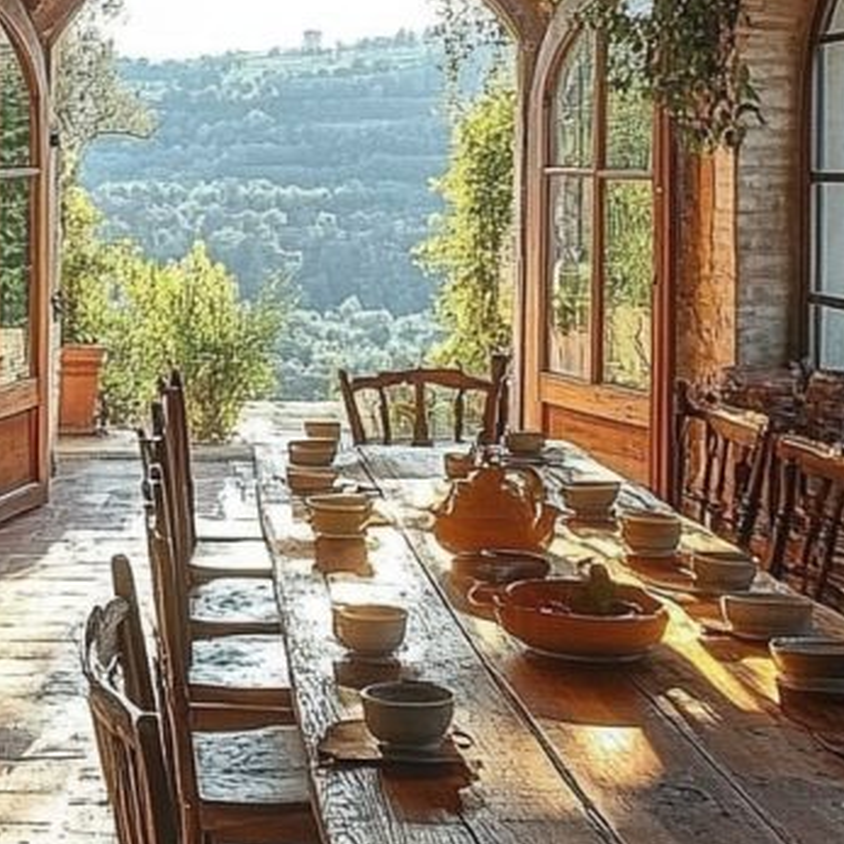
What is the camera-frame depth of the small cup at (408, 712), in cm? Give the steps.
Opposite edges: (362, 717), (454, 717)
True size across the view ≈ 11.5 cm
Size in the image = 454 - 362 = 92 px
Focal length ≈ 1940 px
Distance = focal length * true size / size in the image = 1940 * 11.5 / 92 = 242.5 cm
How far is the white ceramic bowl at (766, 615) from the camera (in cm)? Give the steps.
Opposite edges: (722, 620), (811, 603)
True size across the view ≈ 14.5 cm
Size in the image = sqrt((811 - 722)^2 + (620 - 603)^2) = 91 px
Distance = focal length * true size / size in the image = 1940 * 14.5 / 91 = 309.1 cm
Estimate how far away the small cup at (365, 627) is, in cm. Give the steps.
Opposite edges: (332, 629), (407, 629)
True size across the view ≈ 11.4 cm
Size in the image = 407 - 332 = 75 px
Distance = focal length * true size / size in the image = 1940 * 11.4 / 75 = 294.9 cm
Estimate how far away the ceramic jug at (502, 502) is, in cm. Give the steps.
Opposite edges: (432, 512), (556, 512)
True size across the view ≈ 23.7 cm
Size in the image = 556 - 432 = 124 px
Distance = focal length * true size / size in the image = 1940 * 23.7 / 124 = 370.8 cm
